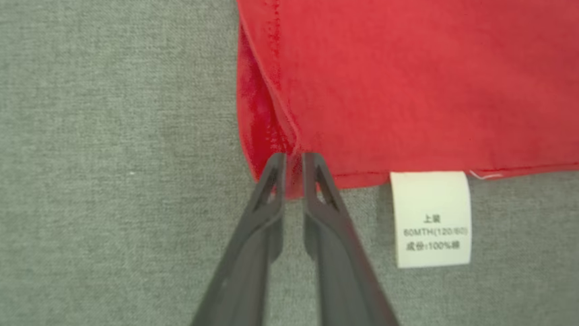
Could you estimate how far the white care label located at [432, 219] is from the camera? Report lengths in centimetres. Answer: Around 11 centimetres
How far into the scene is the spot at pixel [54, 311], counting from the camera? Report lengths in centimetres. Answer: Around 12 centimetres
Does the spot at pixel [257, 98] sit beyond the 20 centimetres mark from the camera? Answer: Nope
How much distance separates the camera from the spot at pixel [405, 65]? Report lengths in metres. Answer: Around 0.12 metres
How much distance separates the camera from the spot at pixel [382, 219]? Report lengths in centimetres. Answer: Around 12 centimetres
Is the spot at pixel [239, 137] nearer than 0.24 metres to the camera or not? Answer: Yep
